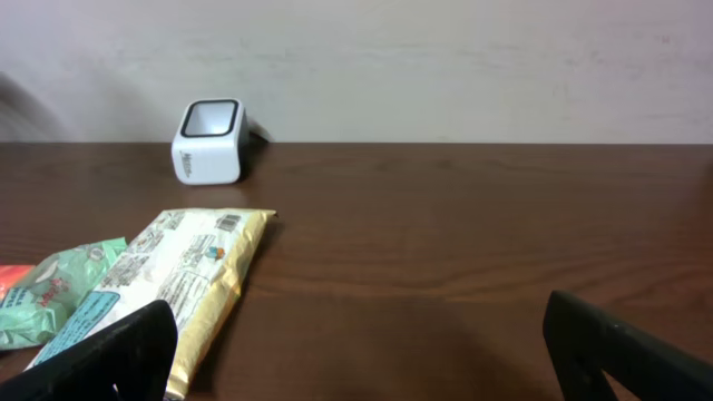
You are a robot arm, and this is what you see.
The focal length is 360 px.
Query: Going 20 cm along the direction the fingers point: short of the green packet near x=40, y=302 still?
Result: No
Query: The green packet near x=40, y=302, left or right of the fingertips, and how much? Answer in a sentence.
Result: To line the gripper up with the green packet near x=40, y=302, it needs to move 23.9 cm to the left.
